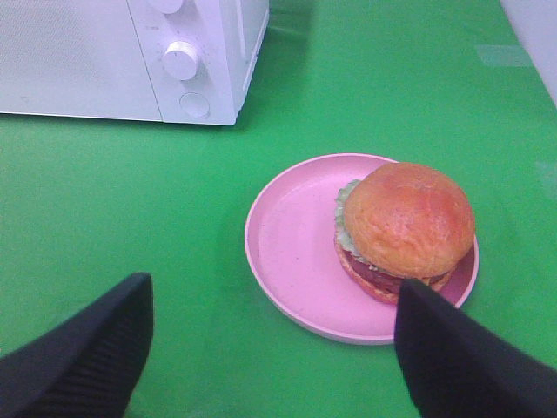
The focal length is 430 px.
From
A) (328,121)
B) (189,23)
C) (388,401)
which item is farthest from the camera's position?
(328,121)

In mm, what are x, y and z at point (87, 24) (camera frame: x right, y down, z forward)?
(-195, -172, 449)

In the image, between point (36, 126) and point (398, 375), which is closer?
point (398, 375)

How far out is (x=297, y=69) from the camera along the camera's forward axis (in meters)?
0.628

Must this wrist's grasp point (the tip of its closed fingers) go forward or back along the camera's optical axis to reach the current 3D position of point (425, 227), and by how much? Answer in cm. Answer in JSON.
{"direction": "forward", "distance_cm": 19.1}

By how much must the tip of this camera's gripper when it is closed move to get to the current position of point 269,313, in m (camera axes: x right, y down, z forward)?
(-0.009, 0.074, 0.265)

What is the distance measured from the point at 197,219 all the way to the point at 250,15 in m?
0.276

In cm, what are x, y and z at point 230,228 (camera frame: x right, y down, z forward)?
(-5.0, 3.6, 44.6)

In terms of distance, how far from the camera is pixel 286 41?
67.9 cm

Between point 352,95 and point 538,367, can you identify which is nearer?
point 538,367

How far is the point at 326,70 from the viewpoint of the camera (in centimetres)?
62.4

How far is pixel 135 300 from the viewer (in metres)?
0.101

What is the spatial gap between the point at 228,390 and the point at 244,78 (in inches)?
14.08

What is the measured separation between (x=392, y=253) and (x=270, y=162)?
226 mm

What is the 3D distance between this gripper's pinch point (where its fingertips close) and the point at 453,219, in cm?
23.4

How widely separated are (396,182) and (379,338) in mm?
120

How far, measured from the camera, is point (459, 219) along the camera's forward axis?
0.319 m

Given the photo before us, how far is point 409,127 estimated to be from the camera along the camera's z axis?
1.768 feet

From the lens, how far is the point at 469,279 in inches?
14.06

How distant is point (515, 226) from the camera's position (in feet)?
1.437

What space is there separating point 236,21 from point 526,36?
1.458 ft

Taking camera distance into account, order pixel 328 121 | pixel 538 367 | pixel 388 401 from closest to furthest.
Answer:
pixel 538 367 → pixel 388 401 → pixel 328 121

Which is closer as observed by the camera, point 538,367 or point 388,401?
point 538,367

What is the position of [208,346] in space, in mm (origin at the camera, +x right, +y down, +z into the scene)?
(-59, 128, 368)

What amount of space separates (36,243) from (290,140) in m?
0.294

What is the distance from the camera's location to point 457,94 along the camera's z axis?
57.8cm

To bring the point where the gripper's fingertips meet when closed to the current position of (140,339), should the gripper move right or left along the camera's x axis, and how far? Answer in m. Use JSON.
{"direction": "left", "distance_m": 0.034}
